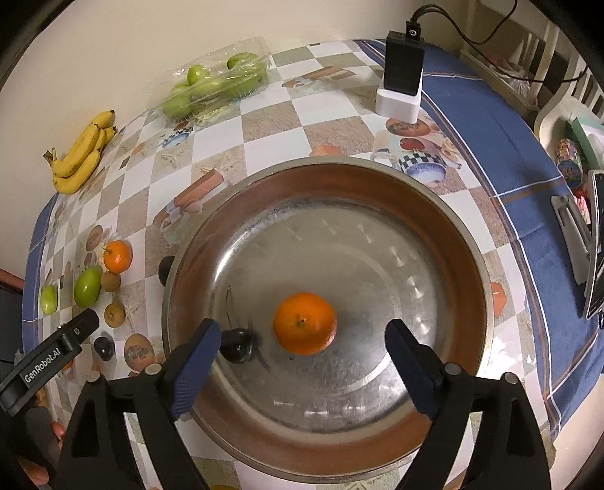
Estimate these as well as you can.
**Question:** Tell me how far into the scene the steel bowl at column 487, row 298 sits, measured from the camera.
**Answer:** 11.4cm.

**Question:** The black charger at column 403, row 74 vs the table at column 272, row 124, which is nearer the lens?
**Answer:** The black charger.

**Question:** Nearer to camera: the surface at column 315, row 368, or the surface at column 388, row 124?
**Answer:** The surface at column 315, row 368.

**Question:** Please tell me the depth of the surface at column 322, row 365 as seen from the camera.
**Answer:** 15.3cm.

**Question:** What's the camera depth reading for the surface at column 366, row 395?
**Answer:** 14.1cm.

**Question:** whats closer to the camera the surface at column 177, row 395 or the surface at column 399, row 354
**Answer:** The surface at column 177, row 395.

